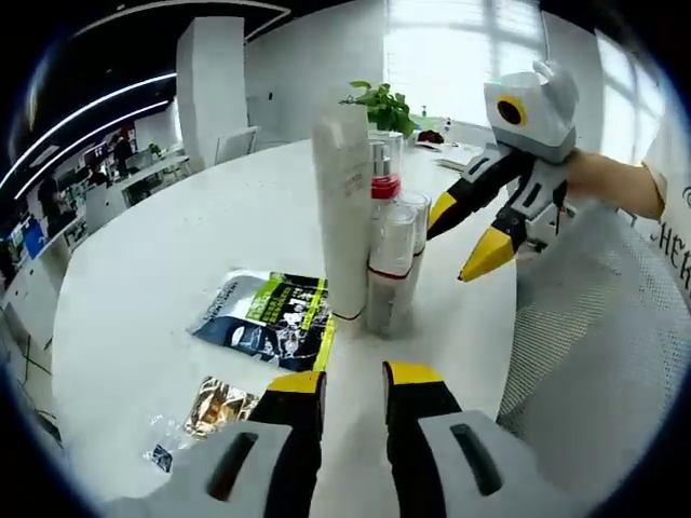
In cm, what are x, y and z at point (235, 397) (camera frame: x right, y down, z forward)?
(-9.6, 11.7, 14.8)

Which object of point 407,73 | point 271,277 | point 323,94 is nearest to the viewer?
point 271,277

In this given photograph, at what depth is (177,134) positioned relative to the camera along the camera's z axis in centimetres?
365.1

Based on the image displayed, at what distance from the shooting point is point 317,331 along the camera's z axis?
0.208m

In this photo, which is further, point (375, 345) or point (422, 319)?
point (422, 319)

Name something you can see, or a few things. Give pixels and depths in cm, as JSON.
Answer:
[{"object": "red-collared pump bottle", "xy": [384, 173], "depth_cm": 16.5}, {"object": "round white table", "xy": [162, 270], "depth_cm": 28.0}, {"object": "potted plant", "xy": [380, 106], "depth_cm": 78.5}, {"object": "tall white tube", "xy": [343, 205], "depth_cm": 12.3}, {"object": "foil packet", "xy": [216, 401], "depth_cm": 14.1}, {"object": "printed sachet", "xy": [265, 318], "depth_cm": 21.7}]

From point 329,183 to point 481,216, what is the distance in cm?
41.1

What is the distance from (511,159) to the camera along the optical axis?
0.151m

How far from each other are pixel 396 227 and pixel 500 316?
0.596 feet

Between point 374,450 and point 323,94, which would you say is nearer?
point 374,450

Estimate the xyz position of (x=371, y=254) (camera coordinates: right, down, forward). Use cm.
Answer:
(1.4, -0.3, 15.5)

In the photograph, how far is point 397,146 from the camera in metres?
0.158

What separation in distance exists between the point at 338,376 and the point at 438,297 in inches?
5.54

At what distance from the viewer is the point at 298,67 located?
2195mm

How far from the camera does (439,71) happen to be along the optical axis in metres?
1.595

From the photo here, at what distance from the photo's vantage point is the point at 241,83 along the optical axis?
1.987 meters

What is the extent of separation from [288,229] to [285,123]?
3169mm

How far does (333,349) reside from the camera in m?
0.194
